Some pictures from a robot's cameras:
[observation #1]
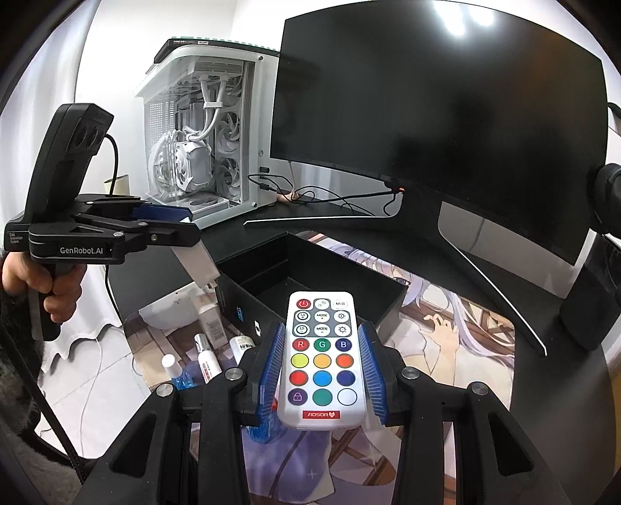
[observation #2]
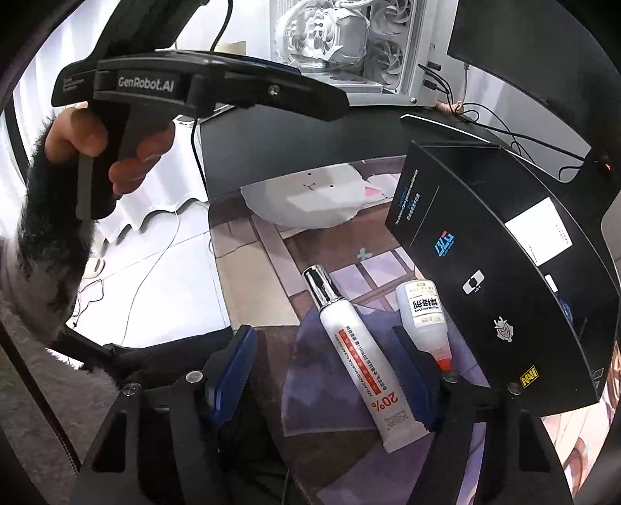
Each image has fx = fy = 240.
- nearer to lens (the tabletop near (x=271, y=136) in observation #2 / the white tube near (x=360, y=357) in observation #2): the white tube
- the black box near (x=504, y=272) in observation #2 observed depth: 8.8 cm
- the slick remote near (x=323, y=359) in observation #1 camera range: 11.2 cm
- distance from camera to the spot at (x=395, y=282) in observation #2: 15.0 cm
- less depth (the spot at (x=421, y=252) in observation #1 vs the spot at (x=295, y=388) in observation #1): the spot at (x=295, y=388) in observation #1
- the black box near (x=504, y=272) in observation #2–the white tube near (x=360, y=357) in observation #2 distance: 8.1 cm
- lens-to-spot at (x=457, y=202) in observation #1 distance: 29.4 cm
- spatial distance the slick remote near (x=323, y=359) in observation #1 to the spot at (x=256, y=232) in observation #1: 40.5 cm
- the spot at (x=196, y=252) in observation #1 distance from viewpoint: 17.8 cm
